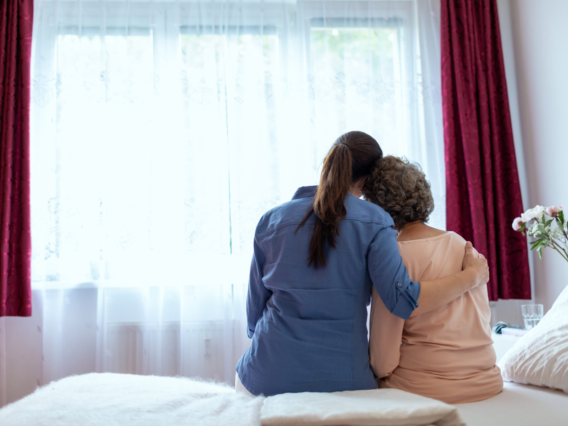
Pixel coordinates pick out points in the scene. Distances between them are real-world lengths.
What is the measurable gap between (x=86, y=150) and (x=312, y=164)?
1289 mm

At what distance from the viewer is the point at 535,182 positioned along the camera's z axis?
2710mm

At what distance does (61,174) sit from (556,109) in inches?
106

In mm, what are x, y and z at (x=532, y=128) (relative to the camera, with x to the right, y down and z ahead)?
(1440, -488, 2700)

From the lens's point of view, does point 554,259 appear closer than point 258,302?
No

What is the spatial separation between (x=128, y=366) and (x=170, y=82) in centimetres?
162

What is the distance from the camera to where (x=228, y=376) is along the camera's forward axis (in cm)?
253

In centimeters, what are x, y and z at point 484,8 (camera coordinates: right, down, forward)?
(120, -123, 278)

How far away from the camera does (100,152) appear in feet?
8.44

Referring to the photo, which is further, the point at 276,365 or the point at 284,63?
the point at 284,63

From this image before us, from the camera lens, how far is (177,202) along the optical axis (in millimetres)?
2582

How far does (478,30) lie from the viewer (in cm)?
279

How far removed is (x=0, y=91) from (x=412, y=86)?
2.34m

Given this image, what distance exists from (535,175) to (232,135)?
5.82ft

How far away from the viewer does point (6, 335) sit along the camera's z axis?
2498 millimetres

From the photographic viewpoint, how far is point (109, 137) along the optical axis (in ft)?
8.46

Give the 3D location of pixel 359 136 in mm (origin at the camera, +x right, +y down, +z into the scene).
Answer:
(227, -229, 1389)

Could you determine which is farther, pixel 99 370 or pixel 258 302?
pixel 99 370

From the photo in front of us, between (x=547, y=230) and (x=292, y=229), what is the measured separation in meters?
1.42

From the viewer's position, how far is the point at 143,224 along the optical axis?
2.54 metres

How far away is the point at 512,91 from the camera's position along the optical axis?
2854 mm
